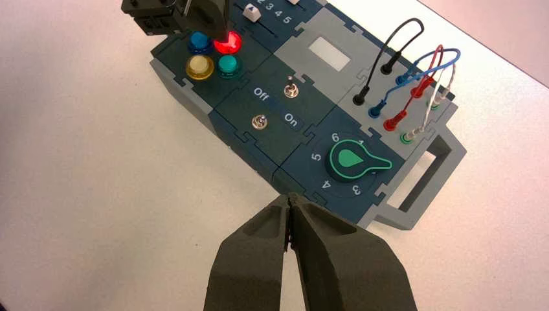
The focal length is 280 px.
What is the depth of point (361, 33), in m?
0.347
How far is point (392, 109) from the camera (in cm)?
31.9
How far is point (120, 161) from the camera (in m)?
0.383
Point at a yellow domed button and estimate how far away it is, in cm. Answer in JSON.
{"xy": [201, 63], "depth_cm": 31.9}
